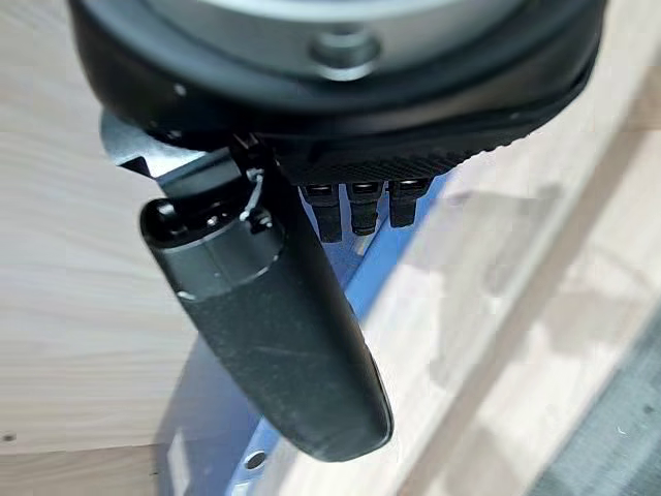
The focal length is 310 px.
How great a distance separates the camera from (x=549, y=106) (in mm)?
53

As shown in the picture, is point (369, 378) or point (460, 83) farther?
point (369, 378)

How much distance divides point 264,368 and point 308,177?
0.045 m

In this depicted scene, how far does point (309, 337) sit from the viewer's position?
6.9 centimetres

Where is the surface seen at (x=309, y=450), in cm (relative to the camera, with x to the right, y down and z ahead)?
(-0.6, 5.5, 8.9)

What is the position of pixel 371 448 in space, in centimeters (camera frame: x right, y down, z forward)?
(1.3, 5.8, 9.4)

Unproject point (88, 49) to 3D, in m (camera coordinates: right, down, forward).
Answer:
(-0.033, -0.029, 0.042)

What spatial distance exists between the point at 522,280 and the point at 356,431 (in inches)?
5.75

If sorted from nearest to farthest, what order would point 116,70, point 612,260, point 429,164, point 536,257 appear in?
point 116,70, point 429,164, point 536,257, point 612,260

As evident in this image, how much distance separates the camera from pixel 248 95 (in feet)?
0.148

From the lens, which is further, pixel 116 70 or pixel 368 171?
pixel 368 171

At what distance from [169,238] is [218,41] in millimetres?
33

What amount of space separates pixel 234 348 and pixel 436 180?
205 mm

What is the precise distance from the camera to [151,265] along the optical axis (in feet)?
1.126

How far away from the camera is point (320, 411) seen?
0.261ft

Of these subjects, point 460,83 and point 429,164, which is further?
point 429,164

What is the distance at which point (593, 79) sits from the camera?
172 millimetres

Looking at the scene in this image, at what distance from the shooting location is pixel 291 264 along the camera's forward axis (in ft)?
0.205

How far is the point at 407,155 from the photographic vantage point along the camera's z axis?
0.203 ft

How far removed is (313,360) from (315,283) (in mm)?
18

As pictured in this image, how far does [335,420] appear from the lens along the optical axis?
82 millimetres

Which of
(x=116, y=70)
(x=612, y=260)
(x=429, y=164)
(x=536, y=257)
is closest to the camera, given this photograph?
(x=116, y=70)

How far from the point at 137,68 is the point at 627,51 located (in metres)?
0.237
